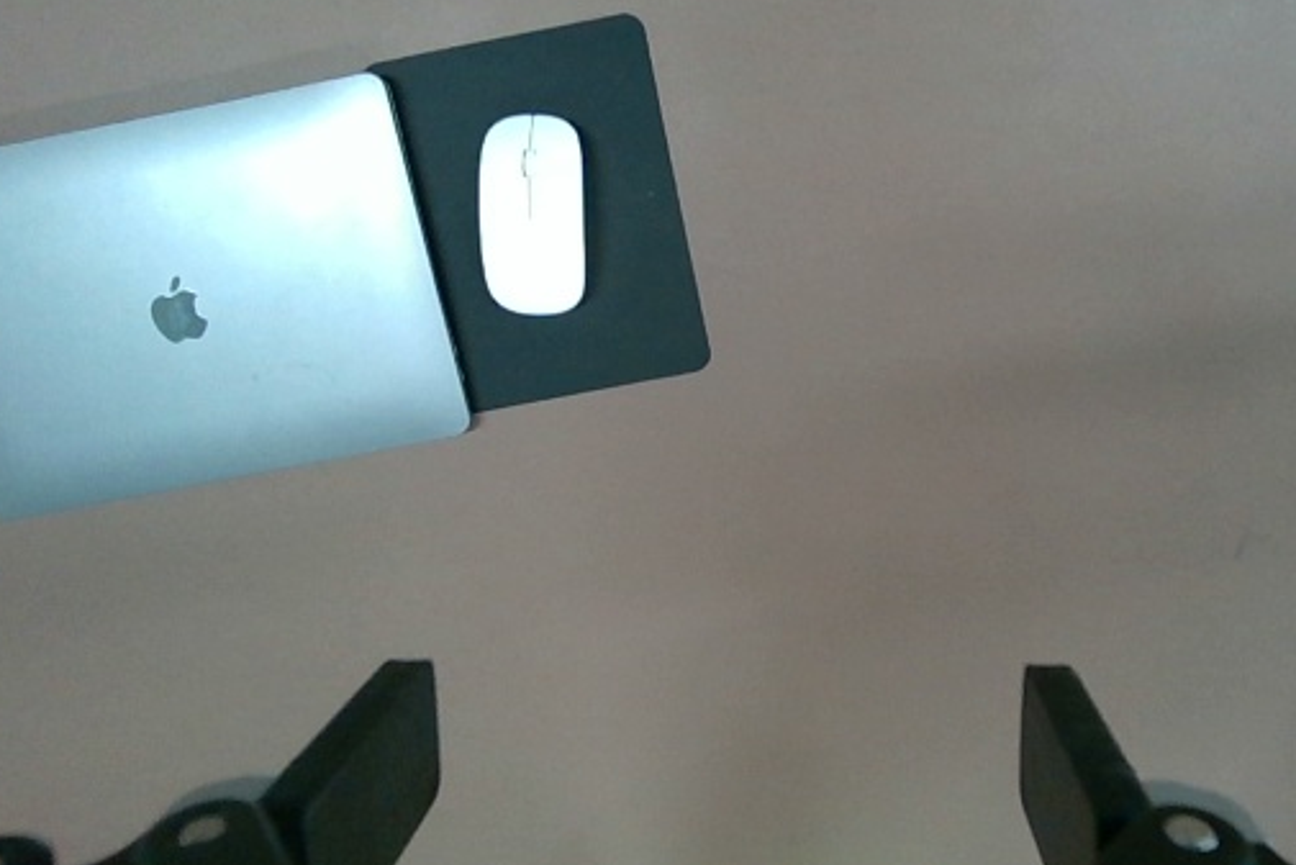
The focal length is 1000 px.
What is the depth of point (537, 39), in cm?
55.6
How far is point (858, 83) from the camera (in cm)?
56.6
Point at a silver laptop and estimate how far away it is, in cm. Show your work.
Location: (198, 288)
Edge pixels: (150, 119), (222, 476)
Apparent size = √((222 − 150)² + (476 − 119)²) = 364 px
Actual size ≈ 20.9 cm
Depth = focal length × actual size ÷ apparent size = 1000 × 20.9 ÷ 364 = 57.4 cm
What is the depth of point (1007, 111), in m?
0.57
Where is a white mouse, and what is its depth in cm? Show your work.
Location: (535, 257)
Edge pixels: (532, 114), (532, 314)
Apparent size = 314 − 114 = 200 px
Actual size ≈ 11.3 cm
Depth = focal length × actual size ÷ apparent size = 1000 × 11.3 ÷ 200 = 56.5 cm
